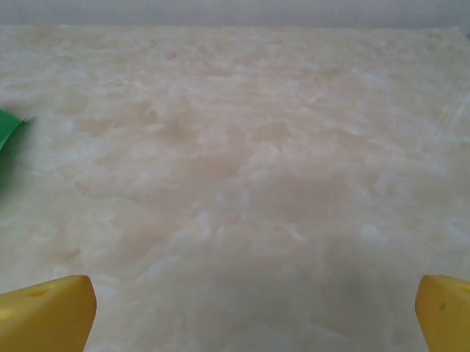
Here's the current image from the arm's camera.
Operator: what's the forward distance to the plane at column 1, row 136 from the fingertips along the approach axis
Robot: Approx. 19.1 cm.
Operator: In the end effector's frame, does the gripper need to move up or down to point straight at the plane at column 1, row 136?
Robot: Down.
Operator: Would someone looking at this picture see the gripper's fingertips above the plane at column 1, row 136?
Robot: No.
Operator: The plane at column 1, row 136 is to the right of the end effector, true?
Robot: No.
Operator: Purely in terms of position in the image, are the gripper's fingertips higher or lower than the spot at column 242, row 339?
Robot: Higher.
